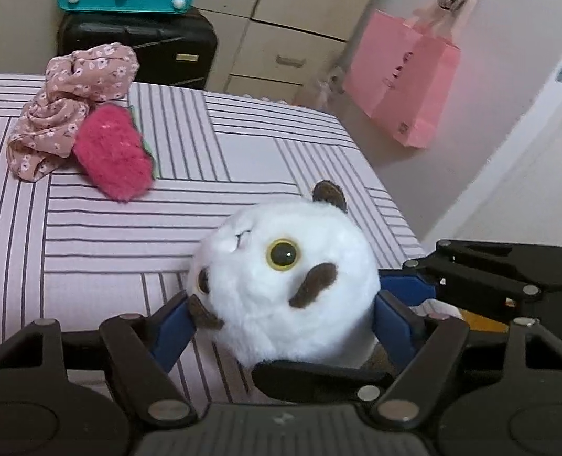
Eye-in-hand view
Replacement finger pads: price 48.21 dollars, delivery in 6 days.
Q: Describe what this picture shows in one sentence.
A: A black and blue gripper holds a round white plush toy with brown patches over a striped surface, with a patterned pink cloth and a fuzzy red item farther back and a pink bag off to the side.
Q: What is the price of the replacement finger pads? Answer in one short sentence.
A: The replacement finger pads cost 48.21 dollars.
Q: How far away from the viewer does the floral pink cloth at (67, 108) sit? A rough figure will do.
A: Maybe 19 cm.
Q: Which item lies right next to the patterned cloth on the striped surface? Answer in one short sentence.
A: A fuzzy red item lies right next to the patterned cloth.
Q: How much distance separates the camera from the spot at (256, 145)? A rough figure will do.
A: The depth is 32 cm.
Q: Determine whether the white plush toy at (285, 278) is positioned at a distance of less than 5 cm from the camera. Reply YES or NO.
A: NO
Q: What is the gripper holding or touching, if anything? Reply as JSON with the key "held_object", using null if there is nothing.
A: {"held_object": "white plush toy"}
